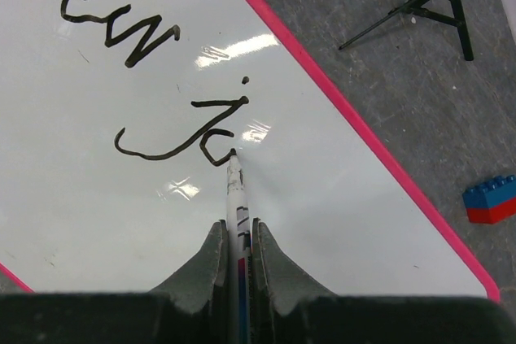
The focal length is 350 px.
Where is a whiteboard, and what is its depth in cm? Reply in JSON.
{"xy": [89, 217], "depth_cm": 23.2}
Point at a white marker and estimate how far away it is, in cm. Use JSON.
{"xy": [237, 212], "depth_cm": 14.3}
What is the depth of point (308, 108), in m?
0.171
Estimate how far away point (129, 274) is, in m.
0.246
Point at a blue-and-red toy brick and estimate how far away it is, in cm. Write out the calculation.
Pixel: (496, 200)
Endpoints: (488, 180), (503, 218)
Size in the image = sqrt((503 - 488)**2 + (218 - 180)**2) = 41 px
Real size ~ 4.8 cm
Distance = focal length * real size / size in the image = 350 * 4.8 / 41 = 41.0 cm
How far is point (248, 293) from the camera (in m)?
0.074
